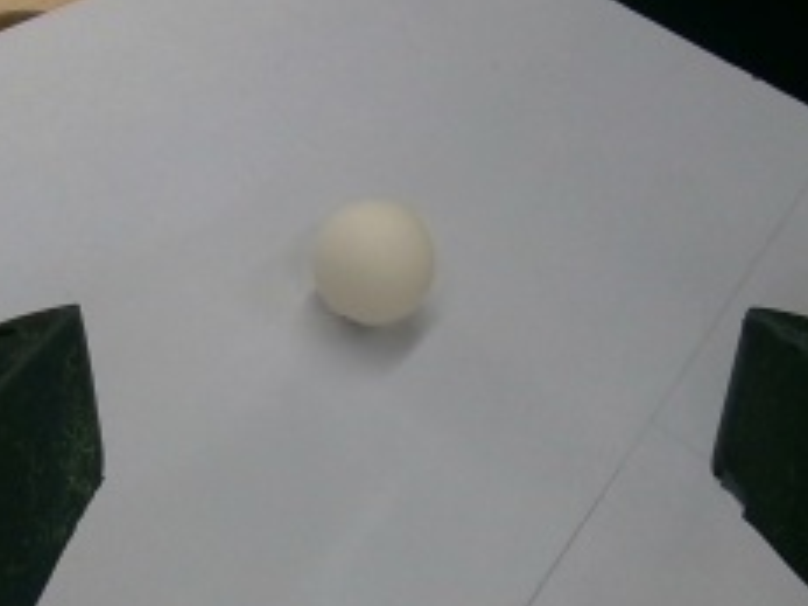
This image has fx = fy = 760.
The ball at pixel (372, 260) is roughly 4.0 cm across.
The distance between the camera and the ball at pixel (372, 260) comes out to 23.1 cm.
